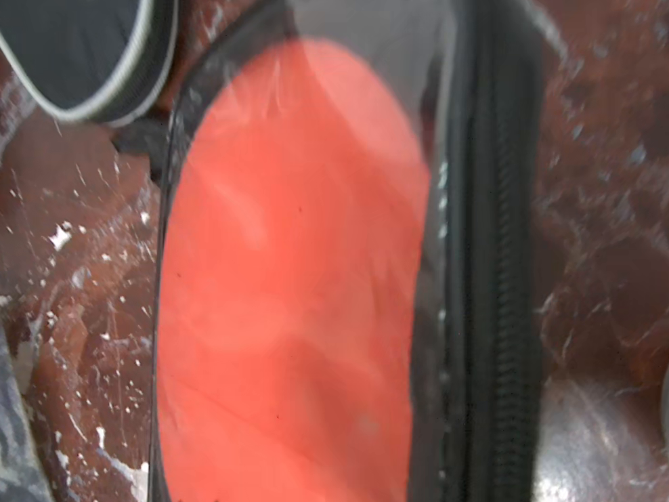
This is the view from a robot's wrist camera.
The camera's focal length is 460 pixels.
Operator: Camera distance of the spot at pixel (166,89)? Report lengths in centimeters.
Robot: 22.0
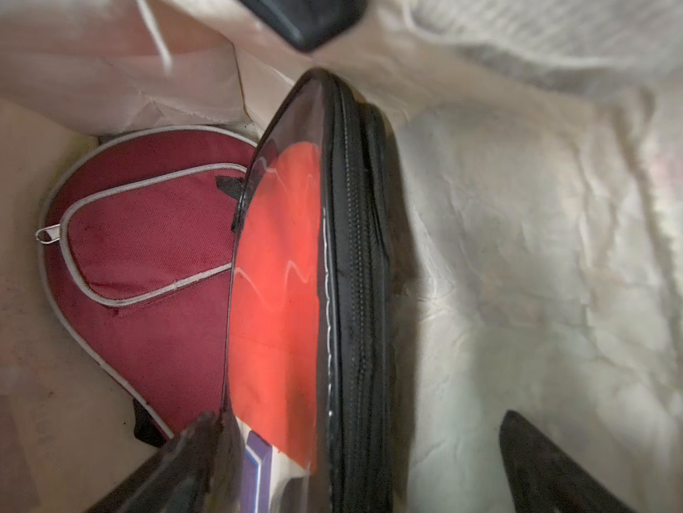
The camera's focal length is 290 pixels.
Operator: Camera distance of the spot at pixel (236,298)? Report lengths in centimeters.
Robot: 20.3
